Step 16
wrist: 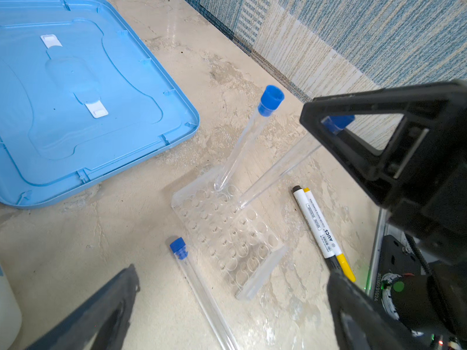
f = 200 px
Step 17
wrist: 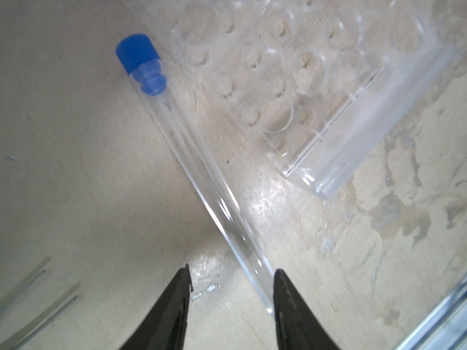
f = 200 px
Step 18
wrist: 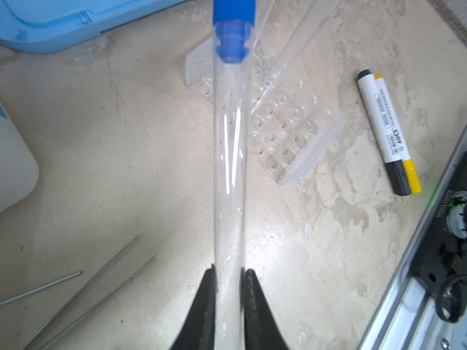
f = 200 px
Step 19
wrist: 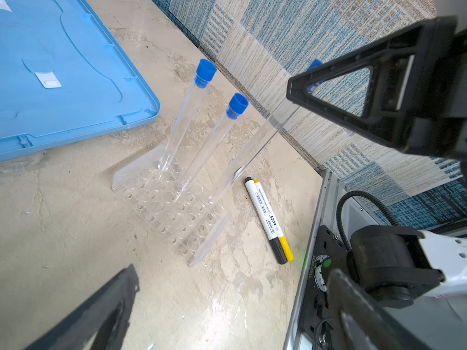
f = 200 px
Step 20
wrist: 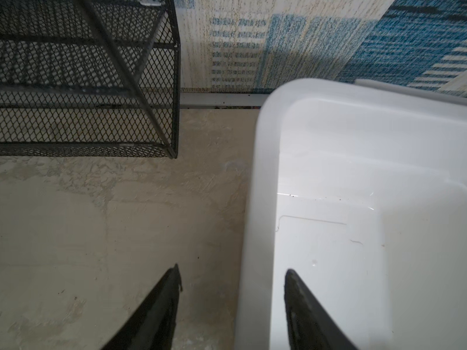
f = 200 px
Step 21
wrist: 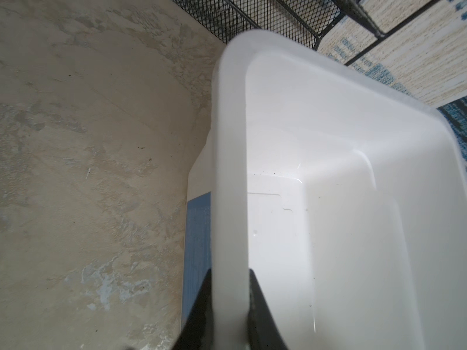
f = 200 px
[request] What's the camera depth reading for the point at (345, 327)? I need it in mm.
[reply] 239 mm
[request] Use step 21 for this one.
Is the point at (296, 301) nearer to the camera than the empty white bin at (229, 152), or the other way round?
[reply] the empty white bin at (229, 152)
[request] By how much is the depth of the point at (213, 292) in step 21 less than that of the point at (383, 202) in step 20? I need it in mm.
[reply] 182 mm
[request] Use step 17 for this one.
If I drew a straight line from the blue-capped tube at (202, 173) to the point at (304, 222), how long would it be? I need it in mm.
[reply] 68 mm
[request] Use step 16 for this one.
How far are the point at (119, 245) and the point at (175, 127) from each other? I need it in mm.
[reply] 168 mm
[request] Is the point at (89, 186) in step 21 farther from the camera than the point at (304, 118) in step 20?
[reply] yes
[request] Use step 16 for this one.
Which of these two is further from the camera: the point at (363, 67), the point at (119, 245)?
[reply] the point at (363, 67)
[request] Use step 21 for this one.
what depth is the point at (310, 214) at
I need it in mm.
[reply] 281 mm
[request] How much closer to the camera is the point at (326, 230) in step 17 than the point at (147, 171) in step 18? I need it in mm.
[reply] 44 mm
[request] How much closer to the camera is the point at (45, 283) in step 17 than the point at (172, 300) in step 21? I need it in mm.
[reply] 115 mm
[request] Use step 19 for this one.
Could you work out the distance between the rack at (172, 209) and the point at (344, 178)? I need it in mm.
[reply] 503 mm
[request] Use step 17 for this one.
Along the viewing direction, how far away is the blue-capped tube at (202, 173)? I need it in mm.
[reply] 106 mm
